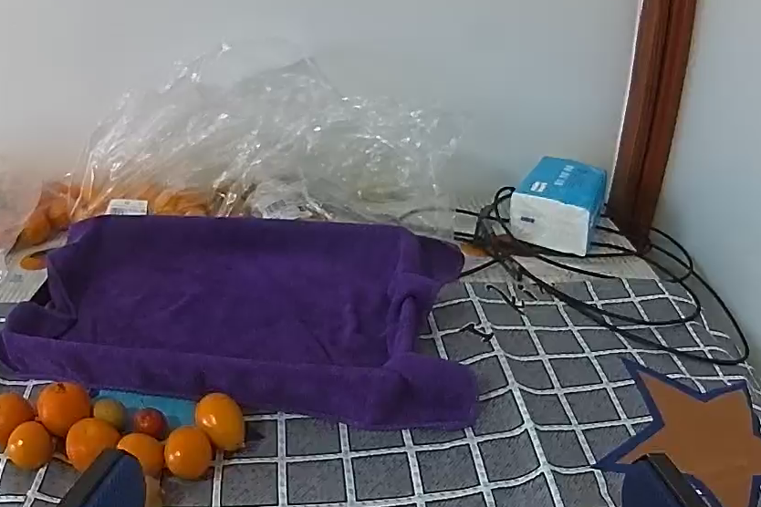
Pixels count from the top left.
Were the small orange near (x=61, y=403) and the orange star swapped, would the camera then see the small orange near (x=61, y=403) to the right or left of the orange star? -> right
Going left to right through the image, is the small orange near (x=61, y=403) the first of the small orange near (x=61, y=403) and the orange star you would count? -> yes
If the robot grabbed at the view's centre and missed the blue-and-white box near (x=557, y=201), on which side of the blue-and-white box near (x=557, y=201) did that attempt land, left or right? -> left
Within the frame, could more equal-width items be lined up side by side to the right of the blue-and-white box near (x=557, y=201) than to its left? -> no
